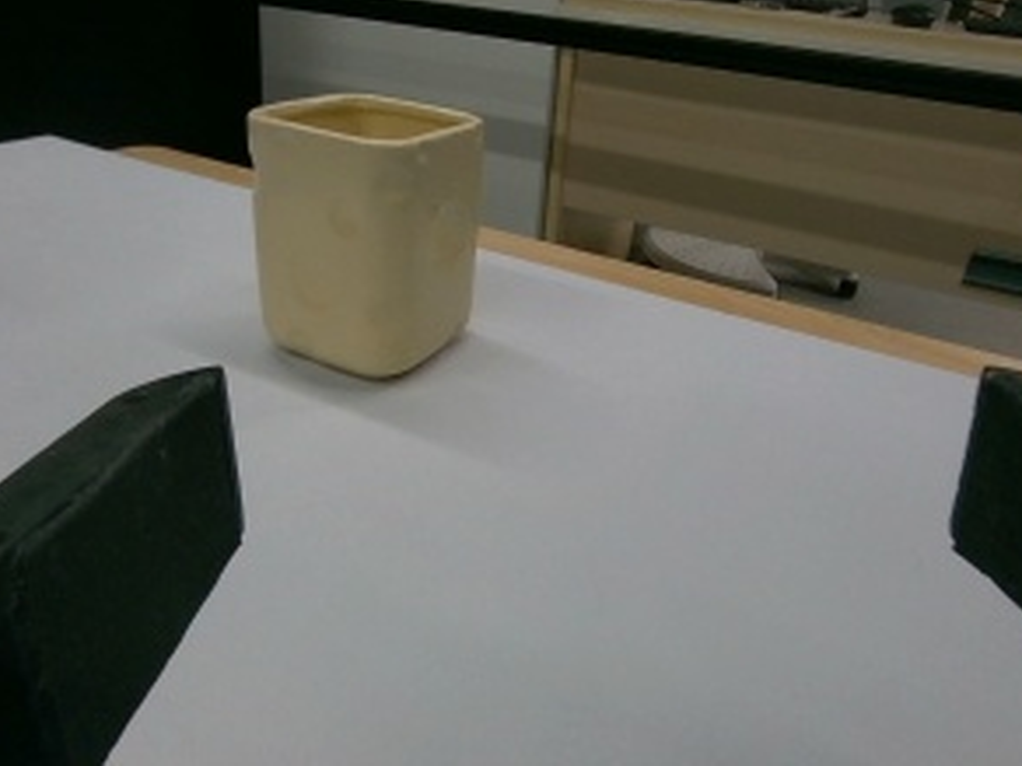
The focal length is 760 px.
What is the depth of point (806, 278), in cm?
208.5
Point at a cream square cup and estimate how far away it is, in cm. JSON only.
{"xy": [365, 162], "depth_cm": 28.9}
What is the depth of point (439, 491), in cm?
27.6
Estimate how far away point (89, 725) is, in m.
0.06
